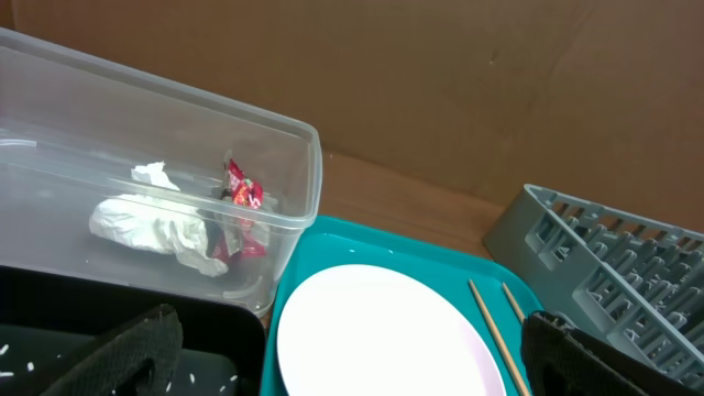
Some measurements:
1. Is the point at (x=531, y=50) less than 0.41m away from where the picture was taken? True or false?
false
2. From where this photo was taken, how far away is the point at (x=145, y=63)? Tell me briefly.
Close to 0.538m.
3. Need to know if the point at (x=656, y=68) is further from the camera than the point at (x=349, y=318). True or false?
true
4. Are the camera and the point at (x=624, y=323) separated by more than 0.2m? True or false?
true
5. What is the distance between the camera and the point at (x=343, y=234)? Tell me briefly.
Somewhere near 0.409m.
